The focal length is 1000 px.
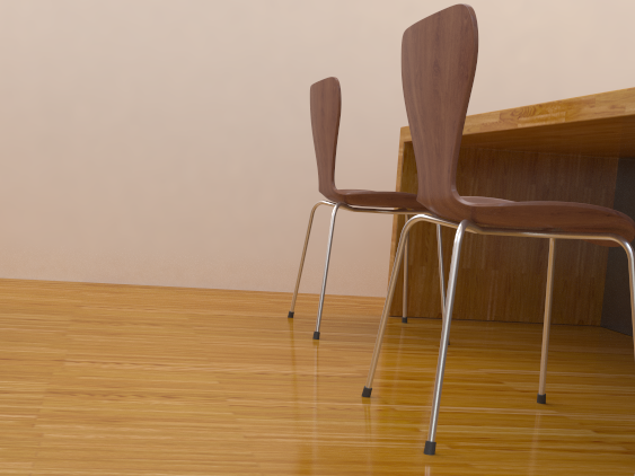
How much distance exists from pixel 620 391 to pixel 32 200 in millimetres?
2222

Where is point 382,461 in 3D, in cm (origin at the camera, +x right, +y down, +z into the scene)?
(10, 33, 148)

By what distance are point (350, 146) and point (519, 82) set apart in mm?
692

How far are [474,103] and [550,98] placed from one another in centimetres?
30

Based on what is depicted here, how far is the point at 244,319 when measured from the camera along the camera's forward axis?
2925mm

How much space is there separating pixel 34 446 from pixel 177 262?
229 cm

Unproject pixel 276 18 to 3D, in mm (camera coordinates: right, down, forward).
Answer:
(-150, -793, 3702)

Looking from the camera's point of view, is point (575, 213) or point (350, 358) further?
point (350, 358)

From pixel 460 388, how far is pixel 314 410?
0.44 m

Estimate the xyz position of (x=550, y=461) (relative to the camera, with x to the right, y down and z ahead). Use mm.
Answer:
(362, 348, 1558)

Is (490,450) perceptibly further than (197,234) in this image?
No

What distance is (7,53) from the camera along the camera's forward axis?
3.53 metres

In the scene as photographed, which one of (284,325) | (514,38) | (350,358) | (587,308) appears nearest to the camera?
(350,358)

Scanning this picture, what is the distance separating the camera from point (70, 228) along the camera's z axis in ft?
11.8

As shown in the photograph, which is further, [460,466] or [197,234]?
[197,234]

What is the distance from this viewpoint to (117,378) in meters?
1.94

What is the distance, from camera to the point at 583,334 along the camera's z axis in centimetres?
315

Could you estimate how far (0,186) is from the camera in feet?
11.6

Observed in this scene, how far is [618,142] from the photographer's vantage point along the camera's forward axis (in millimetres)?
2589

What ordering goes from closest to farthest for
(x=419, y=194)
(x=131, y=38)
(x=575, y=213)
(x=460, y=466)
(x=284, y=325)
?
(x=460, y=466)
(x=575, y=213)
(x=419, y=194)
(x=284, y=325)
(x=131, y=38)

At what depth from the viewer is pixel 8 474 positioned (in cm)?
127

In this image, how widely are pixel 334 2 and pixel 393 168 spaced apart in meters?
0.64

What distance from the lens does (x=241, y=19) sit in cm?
368
